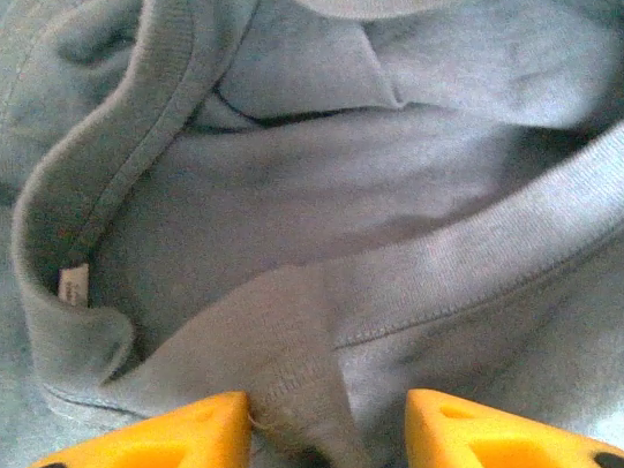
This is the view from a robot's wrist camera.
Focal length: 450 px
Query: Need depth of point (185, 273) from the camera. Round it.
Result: That's 12 cm.
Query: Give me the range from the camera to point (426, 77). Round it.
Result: Somewhere near 10 cm.
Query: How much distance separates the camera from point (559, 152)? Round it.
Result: The depth is 11 cm.
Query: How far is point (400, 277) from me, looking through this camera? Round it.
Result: 10 cm, roughly.
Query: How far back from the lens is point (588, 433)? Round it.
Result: Somewhere near 8 cm.
